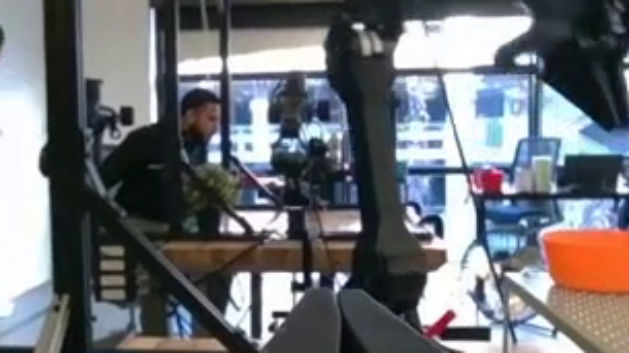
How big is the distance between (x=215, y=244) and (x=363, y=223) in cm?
115.6

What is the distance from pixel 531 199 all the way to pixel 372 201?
3.524m

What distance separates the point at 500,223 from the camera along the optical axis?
4.113 meters

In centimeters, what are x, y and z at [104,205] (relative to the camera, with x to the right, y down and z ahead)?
(-24.5, 3.4, 76.8)

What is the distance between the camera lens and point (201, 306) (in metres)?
0.766

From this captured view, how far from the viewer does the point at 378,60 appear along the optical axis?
0.779 m

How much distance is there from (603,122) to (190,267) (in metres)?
1.402

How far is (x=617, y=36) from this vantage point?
1.900 ft

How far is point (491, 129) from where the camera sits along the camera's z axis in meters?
4.405

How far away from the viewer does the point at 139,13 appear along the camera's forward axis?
413.4 cm

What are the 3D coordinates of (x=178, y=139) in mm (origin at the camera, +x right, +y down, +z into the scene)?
(-420, -112, 2055)

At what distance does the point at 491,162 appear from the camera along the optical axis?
4400 millimetres

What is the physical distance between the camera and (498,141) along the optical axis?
4405mm

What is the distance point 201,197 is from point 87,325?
4.228ft

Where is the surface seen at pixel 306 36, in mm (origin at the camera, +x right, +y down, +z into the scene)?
(-63, -952, 4639)

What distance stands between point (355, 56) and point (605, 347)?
42.3 centimetres

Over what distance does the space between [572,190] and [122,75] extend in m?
2.786

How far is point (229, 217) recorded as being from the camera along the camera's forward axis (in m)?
2.017
